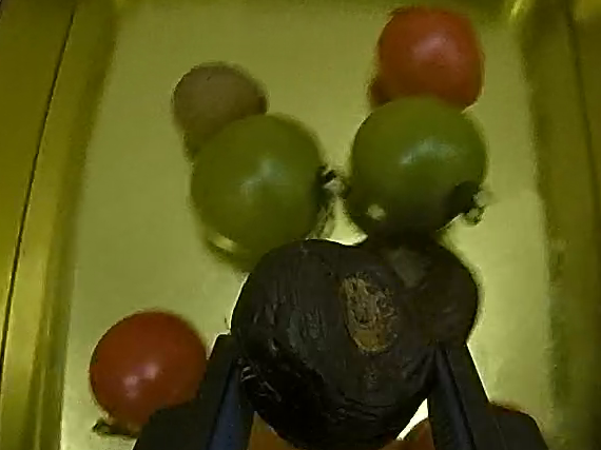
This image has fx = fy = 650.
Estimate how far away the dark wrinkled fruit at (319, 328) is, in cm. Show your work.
Real span ≈ 4.0 cm
Edges: (279, 247), (379, 446)
Apparent span = √((379 − 279)² + (446 − 247)²) = 223 px
Depth = focal length × real span ÷ apparent span = 650 × 4.0 ÷ 223 = 11.7 cm
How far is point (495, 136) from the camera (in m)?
0.198
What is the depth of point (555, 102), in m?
0.204
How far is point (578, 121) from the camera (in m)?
0.201
